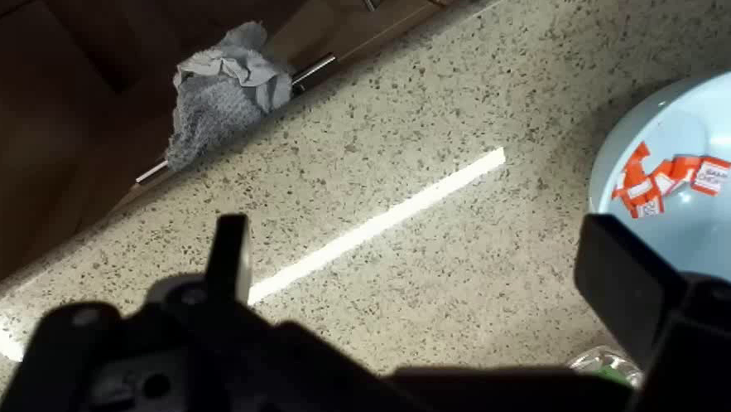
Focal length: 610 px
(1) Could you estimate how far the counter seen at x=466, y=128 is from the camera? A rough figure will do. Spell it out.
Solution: forty-six centimetres
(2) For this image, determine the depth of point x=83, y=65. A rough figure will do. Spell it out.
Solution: one hundred ten centimetres
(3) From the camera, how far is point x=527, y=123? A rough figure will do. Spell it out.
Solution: forty-seven centimetres
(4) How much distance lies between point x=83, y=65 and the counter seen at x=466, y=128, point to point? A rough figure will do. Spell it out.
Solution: ninety-one centimetres
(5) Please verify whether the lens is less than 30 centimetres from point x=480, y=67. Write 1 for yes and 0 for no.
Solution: 0
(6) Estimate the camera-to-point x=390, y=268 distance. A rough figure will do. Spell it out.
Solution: fifty centimetres
